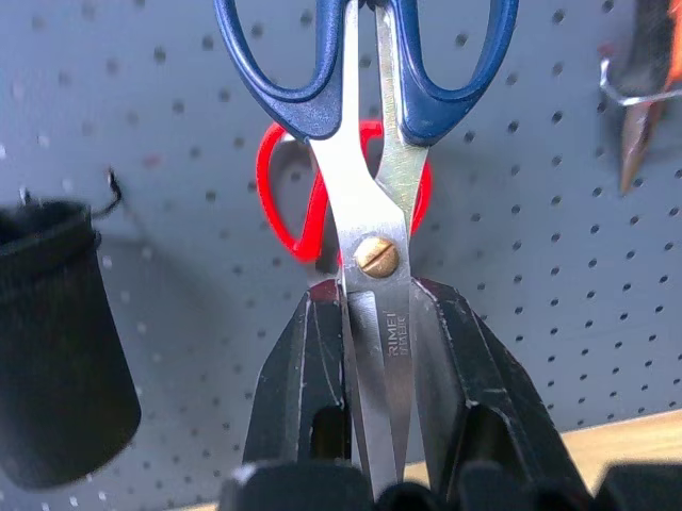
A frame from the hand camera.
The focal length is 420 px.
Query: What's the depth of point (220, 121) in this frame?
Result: about 21.4 cm
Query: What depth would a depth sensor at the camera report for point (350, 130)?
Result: about 9.1 cm
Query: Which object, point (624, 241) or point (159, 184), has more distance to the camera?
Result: point (624, 241)
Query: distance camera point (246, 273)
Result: about 24.9 cm
